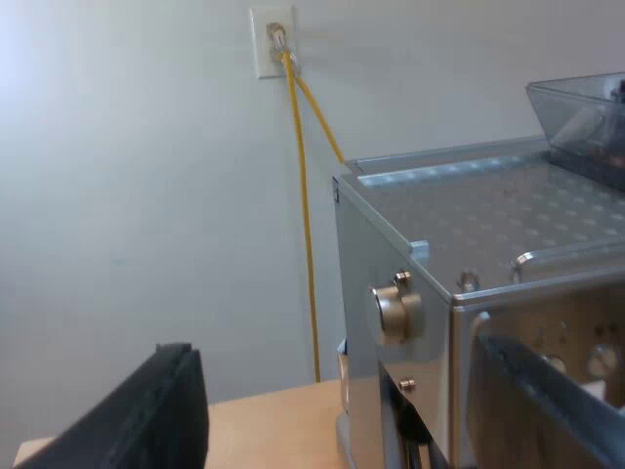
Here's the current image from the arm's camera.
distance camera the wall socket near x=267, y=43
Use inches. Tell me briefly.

The distance from the camera to the wall socket near x=267, y=43 is 43.1 in.

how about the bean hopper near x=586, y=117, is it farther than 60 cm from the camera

no

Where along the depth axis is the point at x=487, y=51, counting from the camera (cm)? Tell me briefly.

The camera sees the point at x=487, y=51 at a depth of 118.8 cm.

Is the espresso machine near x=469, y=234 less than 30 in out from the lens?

yes

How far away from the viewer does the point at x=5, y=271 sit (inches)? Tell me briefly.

The point at x=5, y=271 has a depth from the camera of 43.3 in.

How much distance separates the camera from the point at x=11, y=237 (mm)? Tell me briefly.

The estimated depth of the point at x=11, y=237 from the camera is 1091 mm.

